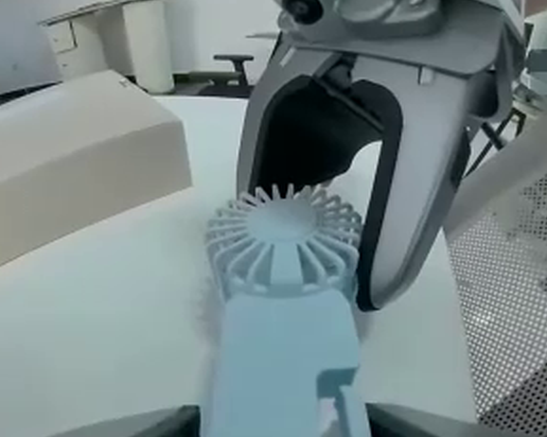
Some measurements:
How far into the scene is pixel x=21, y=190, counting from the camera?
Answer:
0.152 metres
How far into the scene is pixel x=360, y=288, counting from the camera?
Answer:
0.107 metres
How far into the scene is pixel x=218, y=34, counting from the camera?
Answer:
2.100 metres
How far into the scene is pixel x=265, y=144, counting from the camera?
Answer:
0.155 metres
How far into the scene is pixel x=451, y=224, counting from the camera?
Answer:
0.236 metres
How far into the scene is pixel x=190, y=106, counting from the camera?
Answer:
0.406 metres
